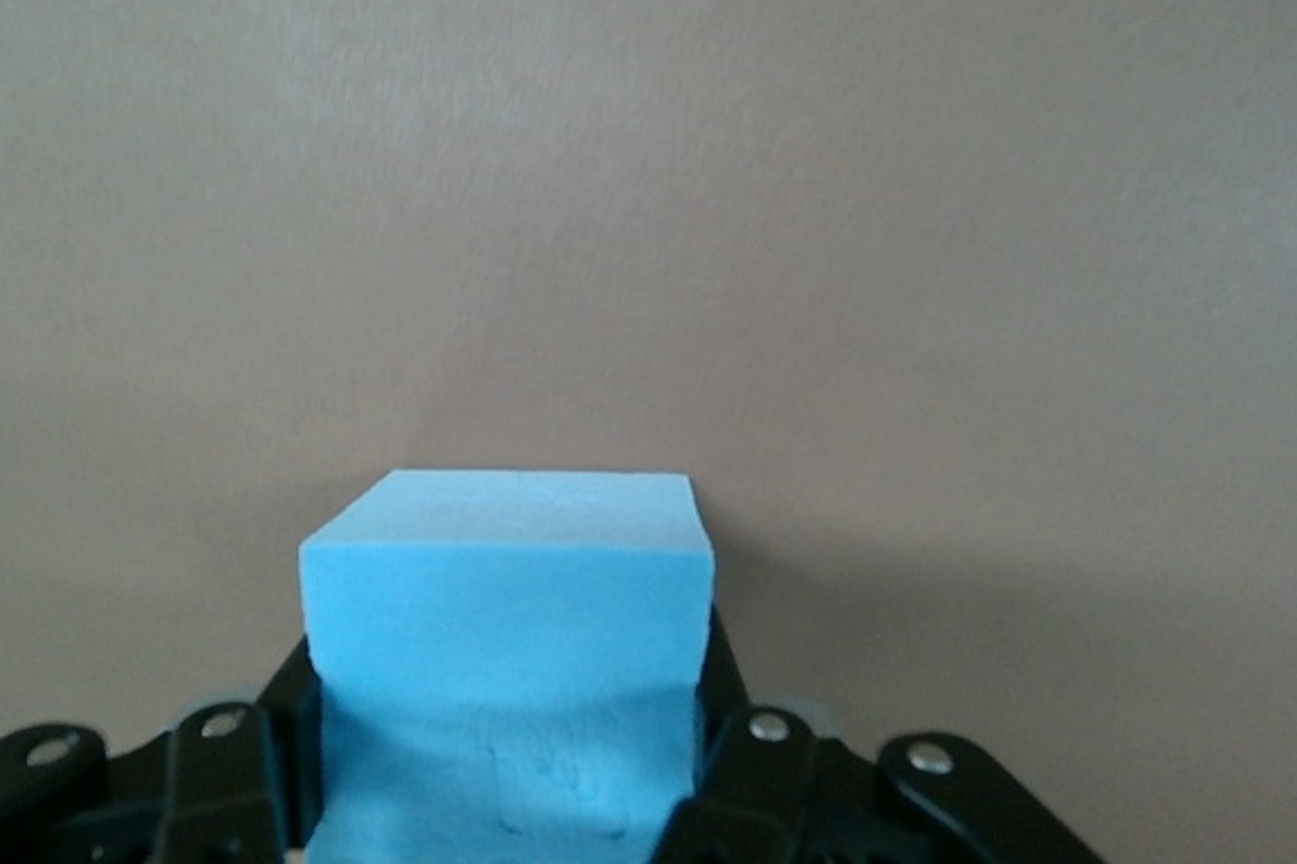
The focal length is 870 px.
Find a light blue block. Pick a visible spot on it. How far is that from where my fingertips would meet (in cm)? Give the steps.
Where the fingertips would meet: pixel (527, 645), depth ≈ 16.4 cm
Light blue block: pixel (506, 622), depth ≈ 12.7 cm
Ahead = object depth - fingertip depth = 12.7 - 16.4 = -3.7 cm
Right of the fingertips ≈ -0.1 cm
Down from the fingertips ≈ -1.7 cm
Distance = √(ahead² + right² + down²) = √((-3.7)² + (-0.1)² + (-1.7)²) = 4.1 cm
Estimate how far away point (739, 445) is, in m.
0.182
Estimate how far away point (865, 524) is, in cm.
18.1
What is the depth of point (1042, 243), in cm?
17.9
